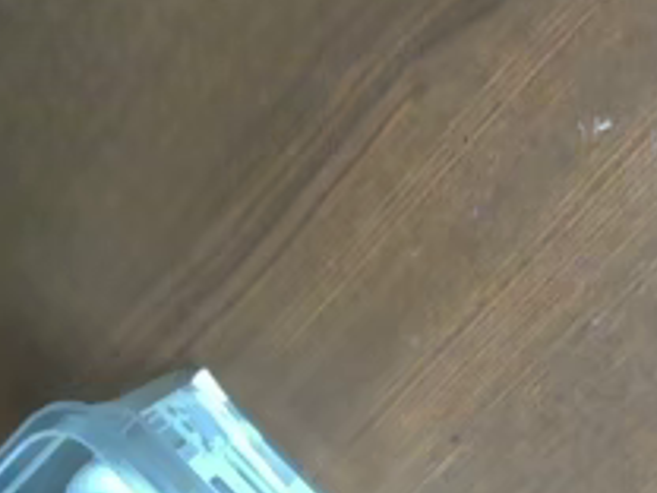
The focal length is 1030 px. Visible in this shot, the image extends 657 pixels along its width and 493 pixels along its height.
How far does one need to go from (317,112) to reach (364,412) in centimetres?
12.0

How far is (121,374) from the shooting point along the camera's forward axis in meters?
0.445

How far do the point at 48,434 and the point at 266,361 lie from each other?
0.102 m

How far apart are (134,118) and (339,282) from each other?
0.109 m

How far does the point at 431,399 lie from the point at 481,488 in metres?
0.039

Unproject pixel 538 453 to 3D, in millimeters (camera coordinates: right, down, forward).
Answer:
(81, 78, 399)

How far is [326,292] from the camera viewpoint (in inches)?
16.26

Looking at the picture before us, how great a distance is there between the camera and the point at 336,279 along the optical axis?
41.1 cm

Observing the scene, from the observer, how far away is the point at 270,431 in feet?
1.410

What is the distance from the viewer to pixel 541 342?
39.1 centimetres

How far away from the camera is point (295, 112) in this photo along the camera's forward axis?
0.405 metres

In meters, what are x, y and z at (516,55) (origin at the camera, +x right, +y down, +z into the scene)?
(0.071, -0.072, 0.376)

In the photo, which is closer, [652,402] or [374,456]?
[652,402]

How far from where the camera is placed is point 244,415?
1.418 feet

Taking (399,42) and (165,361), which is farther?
(165,361)

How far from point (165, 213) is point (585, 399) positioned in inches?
7.18

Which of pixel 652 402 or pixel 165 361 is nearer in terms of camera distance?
pixel 652 402

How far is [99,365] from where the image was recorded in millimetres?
448

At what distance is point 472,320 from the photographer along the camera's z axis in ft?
1.305

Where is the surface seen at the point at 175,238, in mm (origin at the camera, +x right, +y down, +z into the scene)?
(-61, -4, 429)

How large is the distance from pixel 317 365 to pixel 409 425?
0.043m
